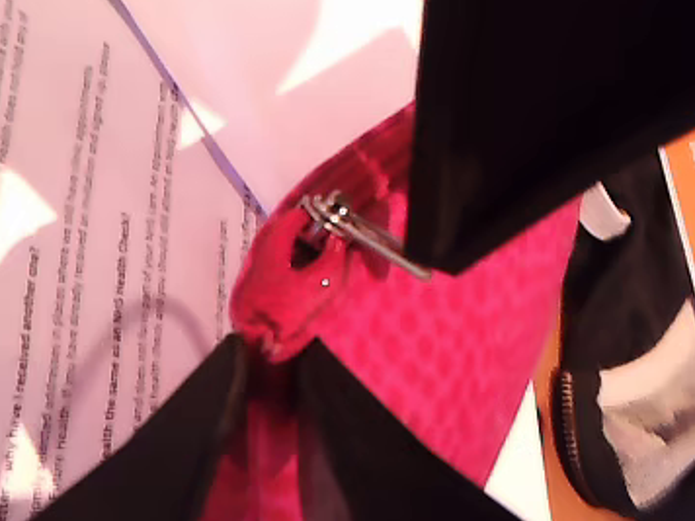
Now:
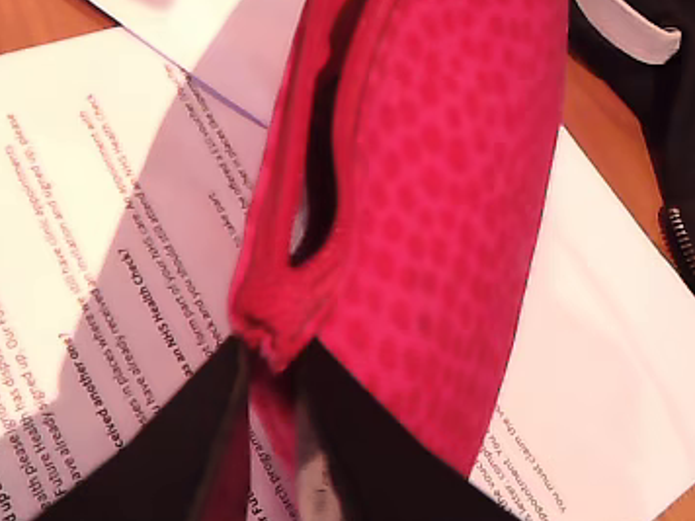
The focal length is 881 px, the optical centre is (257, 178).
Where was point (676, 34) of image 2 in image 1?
[626, 219]
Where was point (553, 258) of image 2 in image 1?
hidden
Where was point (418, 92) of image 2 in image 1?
hidden
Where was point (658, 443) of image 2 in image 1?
out of view
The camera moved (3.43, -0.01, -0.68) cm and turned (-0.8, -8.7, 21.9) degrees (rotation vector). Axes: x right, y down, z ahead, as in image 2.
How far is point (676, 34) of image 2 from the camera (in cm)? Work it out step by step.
In image 1: (626, 219)
Lens distortion: small
Corrected for the turn = (626, 219) rotated by (0.8, 8.7, -21.9) degrees = (777, 31)
Disparity in x = 777 - 676 = 101 px
Pixels from centre = 777 - 257 = 520 px
Depth = (focal length * move right - pixels from centre * move ahead) / disparity = (881 * 3.43 - 520 * (-0.68)) / 101 = (3021.83 - (-353.6)) / 101 = 3375.43 / 101 = 33.4 cm
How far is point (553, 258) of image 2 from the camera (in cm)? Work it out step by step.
In image 1: hidden, so can't triangulate
Depth by eye ≈ 30.2 cm
